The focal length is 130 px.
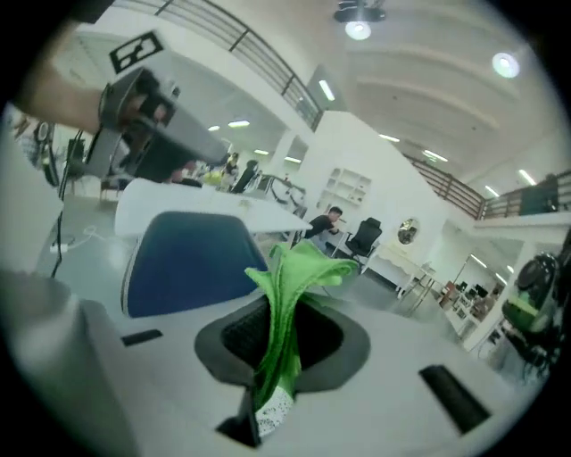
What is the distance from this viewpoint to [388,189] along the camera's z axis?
2.096 meters

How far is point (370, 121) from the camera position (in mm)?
2580

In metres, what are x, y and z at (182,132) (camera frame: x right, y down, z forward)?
(-0.094, -0.085, 0.088)

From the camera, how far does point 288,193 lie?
8.031 ft

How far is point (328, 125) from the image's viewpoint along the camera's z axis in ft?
8.394

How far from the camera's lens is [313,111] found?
8.611 feet

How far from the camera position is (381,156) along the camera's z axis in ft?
6.975

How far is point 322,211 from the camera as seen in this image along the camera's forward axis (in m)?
2.687

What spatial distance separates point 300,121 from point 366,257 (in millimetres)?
3097

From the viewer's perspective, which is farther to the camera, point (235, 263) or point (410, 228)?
point (410, 228)

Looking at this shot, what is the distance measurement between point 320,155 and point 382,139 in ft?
4.448

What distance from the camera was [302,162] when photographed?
9.353 ft

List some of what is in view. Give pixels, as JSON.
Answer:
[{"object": "cloth", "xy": [291, 286]}]

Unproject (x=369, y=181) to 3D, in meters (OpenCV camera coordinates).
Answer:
(1.592, -0.868, 2.252)

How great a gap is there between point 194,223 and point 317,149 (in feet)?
10.014

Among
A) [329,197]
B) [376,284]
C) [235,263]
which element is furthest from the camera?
[329,197]

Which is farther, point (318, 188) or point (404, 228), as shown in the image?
point (318, 188)

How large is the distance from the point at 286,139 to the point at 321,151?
2.603 ft
